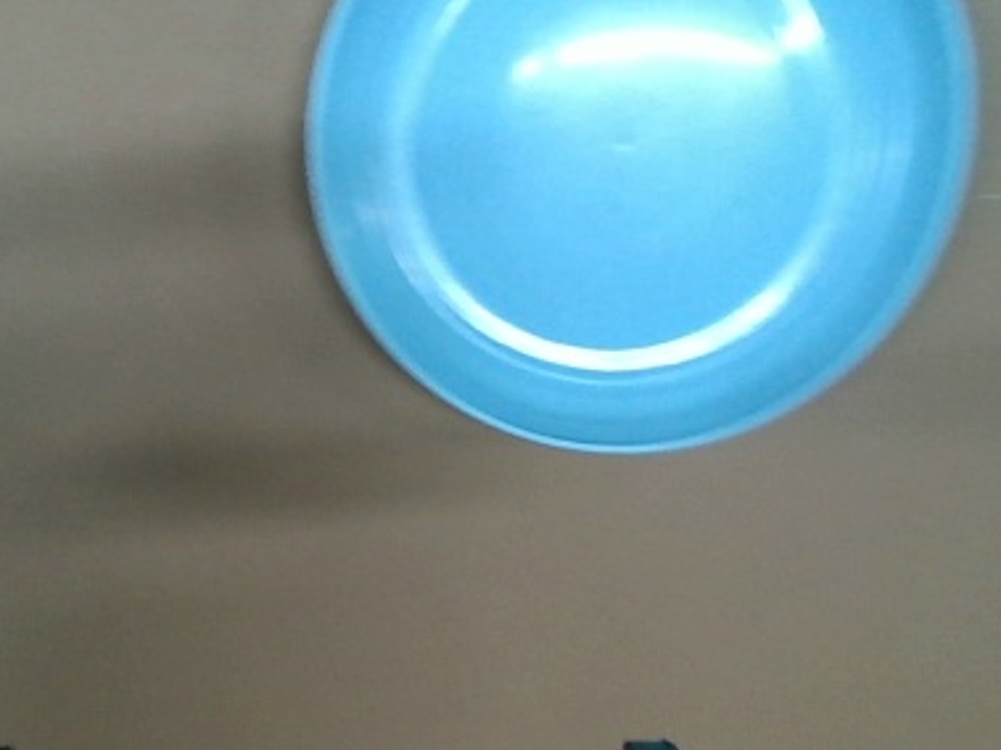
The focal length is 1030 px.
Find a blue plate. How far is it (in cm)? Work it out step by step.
Position in the image: (645, 91)
Edge pixels: (307, 118), (973, 118)
Span in pixels = 973 - 307 = 666 px
Actual span ≈ 19.8 cm
Depth = focal length * actual span / span in pixels = 1030 * 19.8 / 666 = 30.6 cm
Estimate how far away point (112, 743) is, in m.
0.411
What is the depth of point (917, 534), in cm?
36.5
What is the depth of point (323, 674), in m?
0.396
